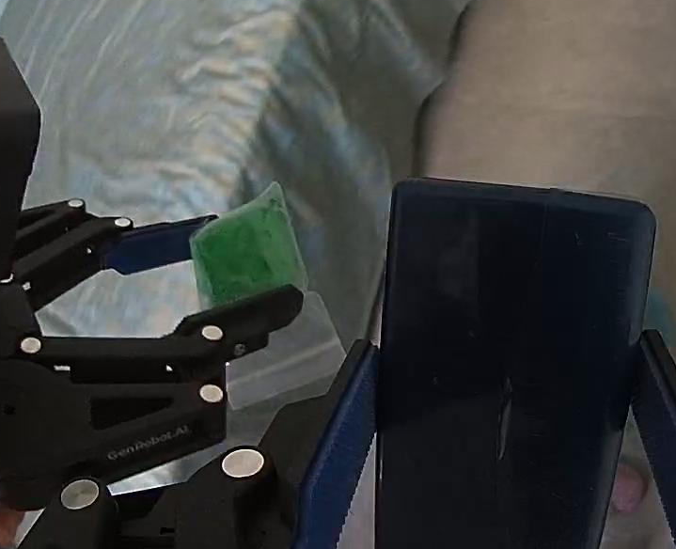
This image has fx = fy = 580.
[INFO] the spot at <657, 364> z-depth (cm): 9.0
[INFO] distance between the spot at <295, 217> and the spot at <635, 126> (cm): 56.4
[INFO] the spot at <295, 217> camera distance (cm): 80.4
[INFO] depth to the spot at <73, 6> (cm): 112.9
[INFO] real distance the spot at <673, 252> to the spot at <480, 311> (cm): 81.5
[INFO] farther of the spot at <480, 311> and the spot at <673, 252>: spot at <673, 252>
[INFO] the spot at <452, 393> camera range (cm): 10.9
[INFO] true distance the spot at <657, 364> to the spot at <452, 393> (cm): 3.9
